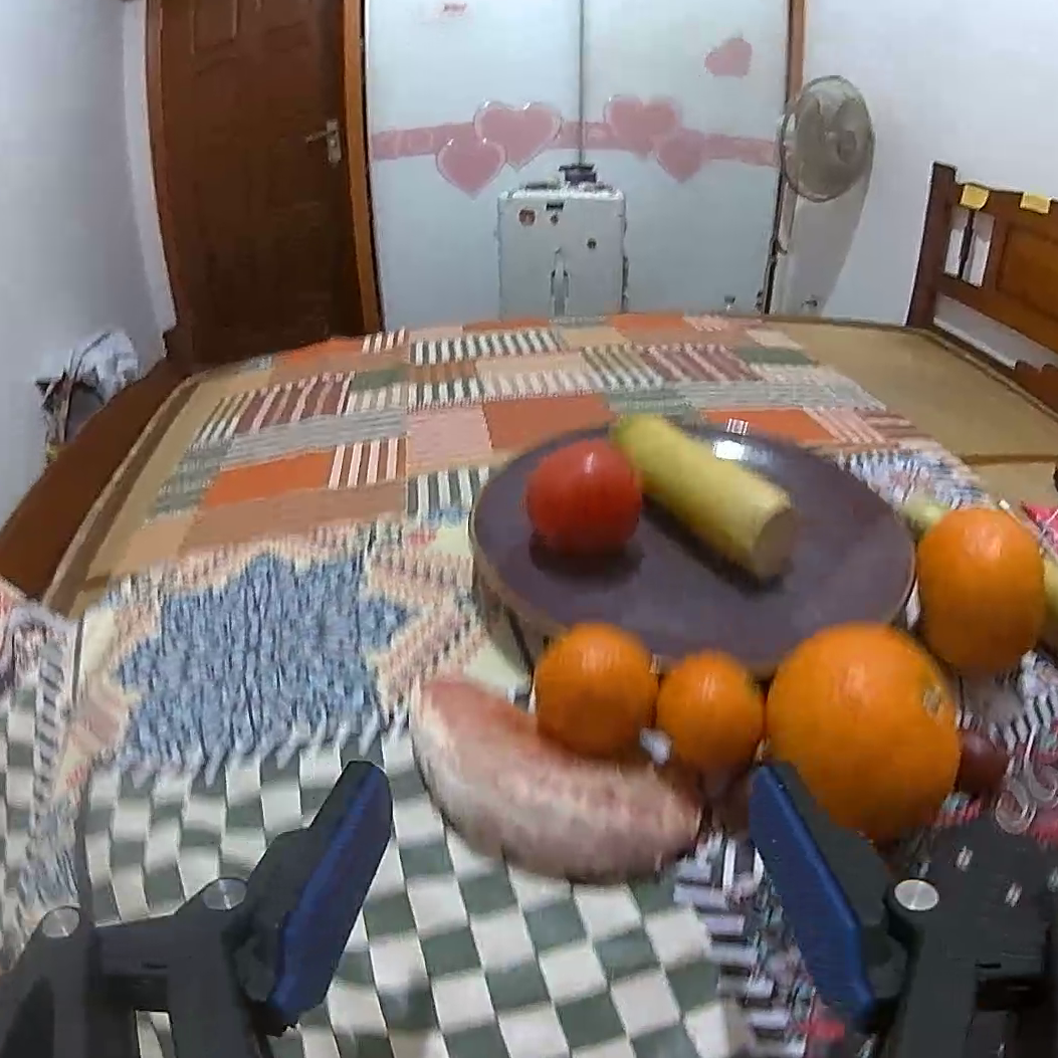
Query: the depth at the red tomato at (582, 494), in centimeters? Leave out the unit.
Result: 23.4
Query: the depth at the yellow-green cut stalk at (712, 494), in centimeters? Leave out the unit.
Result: 25.5
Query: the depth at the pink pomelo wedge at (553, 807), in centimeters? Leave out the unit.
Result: 15.6
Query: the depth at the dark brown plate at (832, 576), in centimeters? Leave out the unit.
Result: 24.9
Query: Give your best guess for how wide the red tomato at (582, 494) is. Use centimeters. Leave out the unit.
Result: 4.6
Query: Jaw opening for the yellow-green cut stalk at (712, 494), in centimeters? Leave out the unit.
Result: 3.5
